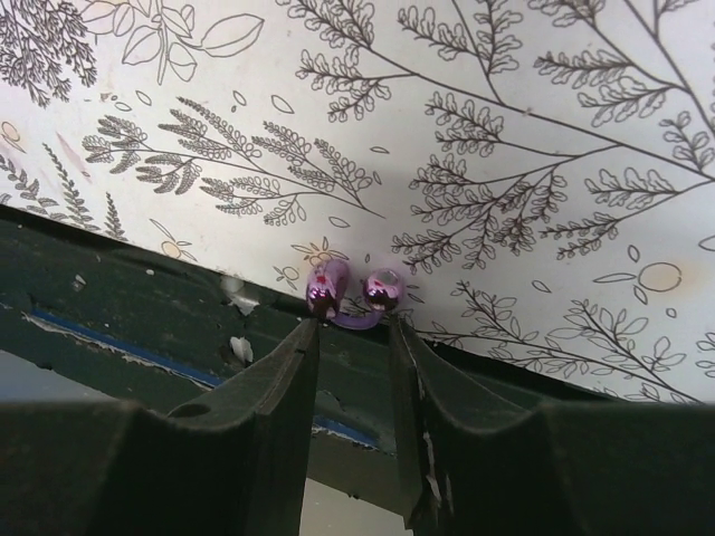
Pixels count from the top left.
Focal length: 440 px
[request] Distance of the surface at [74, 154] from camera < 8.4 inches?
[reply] yes
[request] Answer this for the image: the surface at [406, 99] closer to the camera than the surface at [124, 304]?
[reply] yes
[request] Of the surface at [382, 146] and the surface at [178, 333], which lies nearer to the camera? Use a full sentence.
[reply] The nearer to the camera, of the surface at [382, 146] and the surface at [178, 333], is the surface at [382, 146].
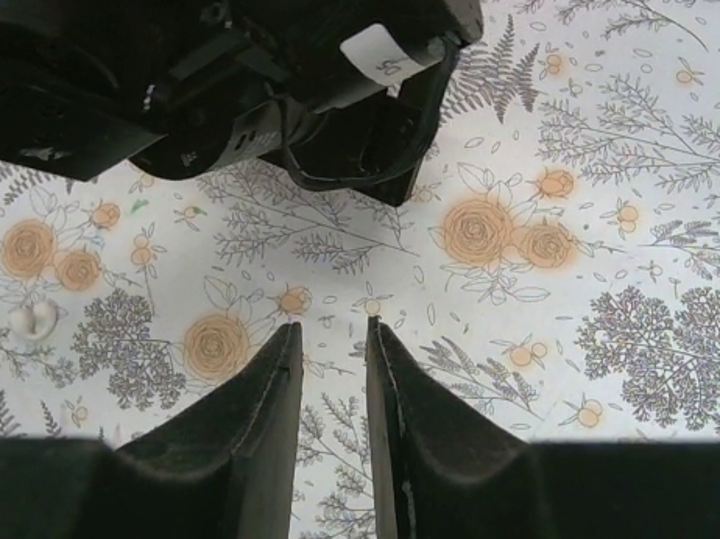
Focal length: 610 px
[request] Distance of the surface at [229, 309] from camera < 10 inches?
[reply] no
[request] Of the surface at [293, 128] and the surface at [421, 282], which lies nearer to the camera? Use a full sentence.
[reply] The nearer to the camera, of the surface at [293, 128] and the surface at [421, 282], is the surface at [293, 128].
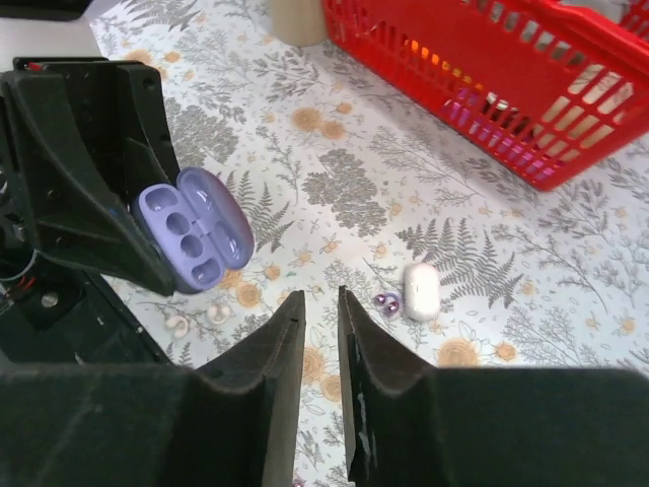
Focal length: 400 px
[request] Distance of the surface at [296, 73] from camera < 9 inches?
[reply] no
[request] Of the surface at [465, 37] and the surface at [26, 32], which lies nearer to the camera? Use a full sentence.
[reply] The nearer to the camera, of the surface at [465, 37] and the surface at [26, 32], is the surface at [26, 32].
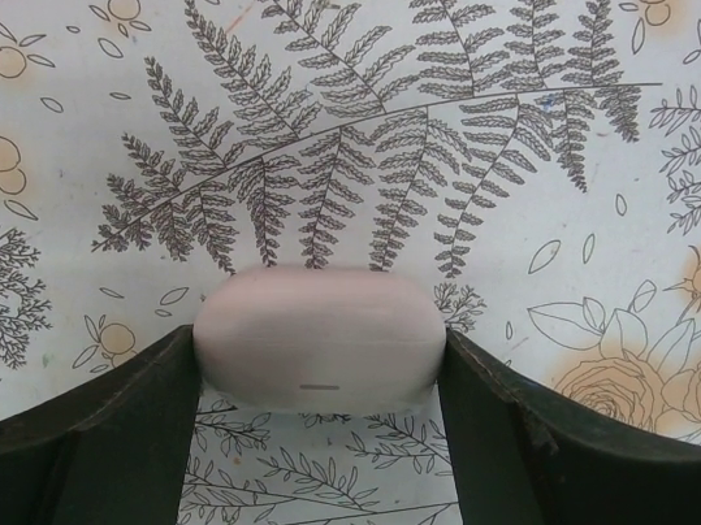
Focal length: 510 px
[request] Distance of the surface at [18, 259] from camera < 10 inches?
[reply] yes
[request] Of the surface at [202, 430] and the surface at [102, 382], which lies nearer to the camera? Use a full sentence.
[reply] The nearer to the camera, of the surface at [202, 430] and the surface at [102, 382], is the surface at [102, 382].
